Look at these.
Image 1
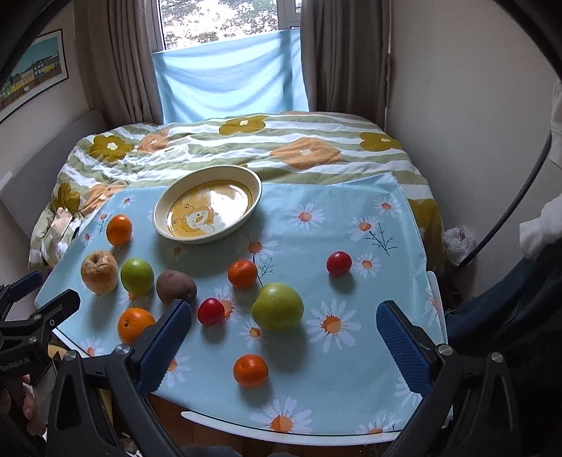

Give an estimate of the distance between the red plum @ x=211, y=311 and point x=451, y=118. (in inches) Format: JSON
{"value_in": 40.8}
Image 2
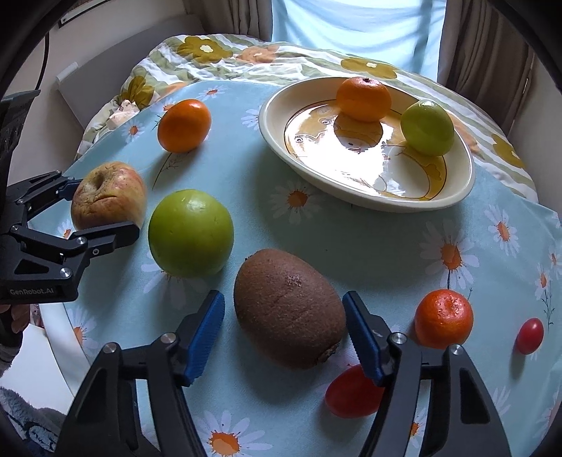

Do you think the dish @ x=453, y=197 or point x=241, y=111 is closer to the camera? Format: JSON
{"value": "dish @ x=453, y=197"}
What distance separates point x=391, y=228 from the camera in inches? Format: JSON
{"value_in": 5.6}
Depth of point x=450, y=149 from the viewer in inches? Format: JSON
{"value_in": 5.9}
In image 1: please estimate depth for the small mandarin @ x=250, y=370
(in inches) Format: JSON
{"value_in": 6.9}
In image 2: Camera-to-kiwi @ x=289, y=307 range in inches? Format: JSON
{"value_in": 3.5}
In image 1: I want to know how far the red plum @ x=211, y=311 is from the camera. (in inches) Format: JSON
{"value_in": 8.9}
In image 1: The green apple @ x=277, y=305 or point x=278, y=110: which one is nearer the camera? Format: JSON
{"value": "green apple @ x=277, y=305"}
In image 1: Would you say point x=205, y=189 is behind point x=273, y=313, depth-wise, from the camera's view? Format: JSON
{"value": true}
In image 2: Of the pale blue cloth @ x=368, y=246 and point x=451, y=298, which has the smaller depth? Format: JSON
{"value": "point x=451, y=298"}
